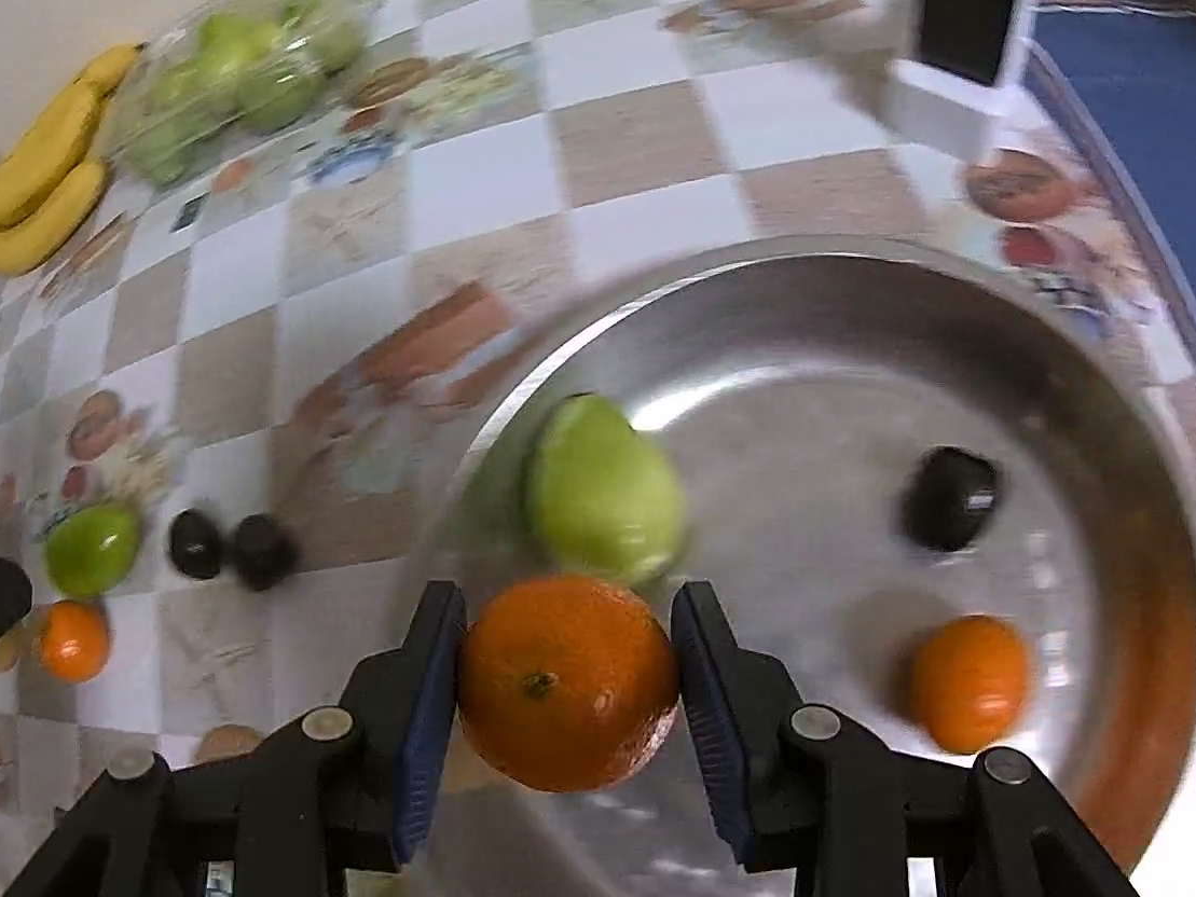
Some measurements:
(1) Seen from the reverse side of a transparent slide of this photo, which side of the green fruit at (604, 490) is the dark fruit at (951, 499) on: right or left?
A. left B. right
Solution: A. left
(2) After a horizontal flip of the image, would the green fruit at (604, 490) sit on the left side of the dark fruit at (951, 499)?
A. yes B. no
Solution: B. no
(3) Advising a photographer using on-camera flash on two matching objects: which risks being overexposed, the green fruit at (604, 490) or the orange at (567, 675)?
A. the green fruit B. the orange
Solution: B. the orange
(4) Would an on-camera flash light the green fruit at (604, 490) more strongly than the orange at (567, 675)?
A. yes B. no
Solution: B. no
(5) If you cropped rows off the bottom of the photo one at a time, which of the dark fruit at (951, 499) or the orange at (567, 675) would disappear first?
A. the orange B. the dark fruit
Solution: A. the orange
